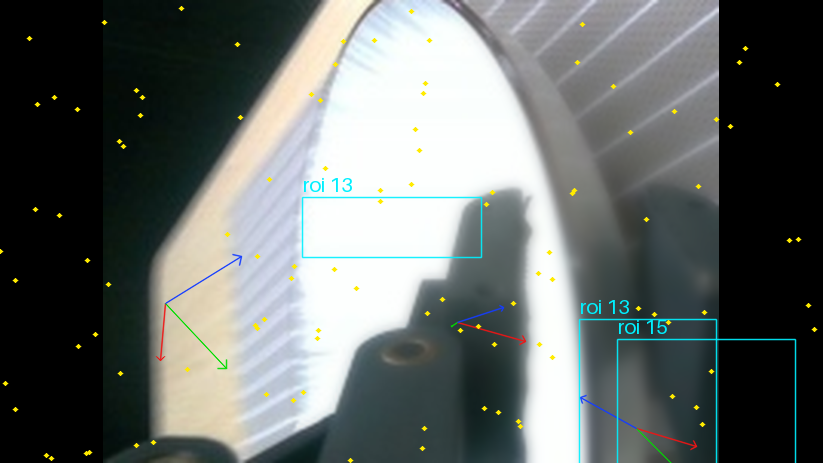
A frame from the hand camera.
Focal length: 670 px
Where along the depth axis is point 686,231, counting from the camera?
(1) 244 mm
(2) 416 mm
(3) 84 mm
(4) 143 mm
3

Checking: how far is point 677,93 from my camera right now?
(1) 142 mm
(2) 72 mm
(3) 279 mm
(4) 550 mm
1

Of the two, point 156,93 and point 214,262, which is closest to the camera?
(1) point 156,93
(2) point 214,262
2

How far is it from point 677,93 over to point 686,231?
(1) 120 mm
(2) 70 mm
2

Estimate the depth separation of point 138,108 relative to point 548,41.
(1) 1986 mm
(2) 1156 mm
2

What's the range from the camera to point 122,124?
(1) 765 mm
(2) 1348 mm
2

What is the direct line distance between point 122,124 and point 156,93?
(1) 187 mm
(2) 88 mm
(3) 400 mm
2

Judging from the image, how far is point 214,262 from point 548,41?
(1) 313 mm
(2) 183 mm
1

